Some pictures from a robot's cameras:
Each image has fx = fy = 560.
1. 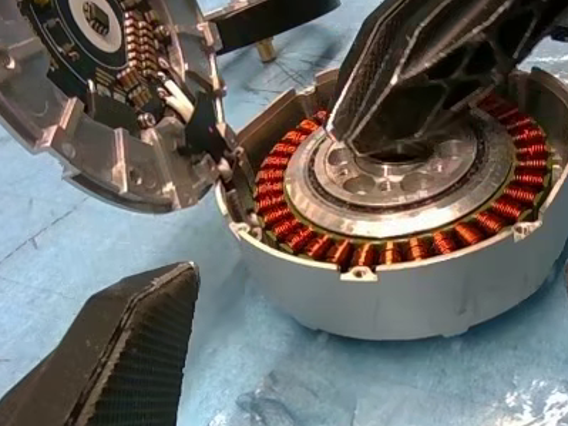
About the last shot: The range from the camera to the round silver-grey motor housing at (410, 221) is 127 mm.
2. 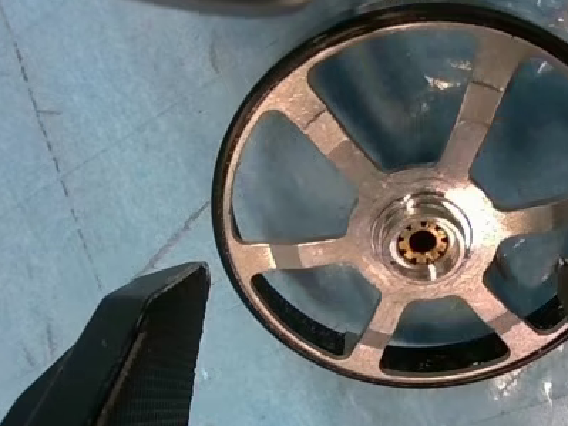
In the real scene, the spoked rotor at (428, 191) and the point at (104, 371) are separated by 68 mm, point to point.
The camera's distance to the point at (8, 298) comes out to 183 mm.
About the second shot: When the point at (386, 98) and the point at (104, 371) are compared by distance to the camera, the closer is the point at (104, 371).
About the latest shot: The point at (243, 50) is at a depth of 138 mm.
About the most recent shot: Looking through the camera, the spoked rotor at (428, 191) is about 107 mm away.
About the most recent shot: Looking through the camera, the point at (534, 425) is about 132 mm away.
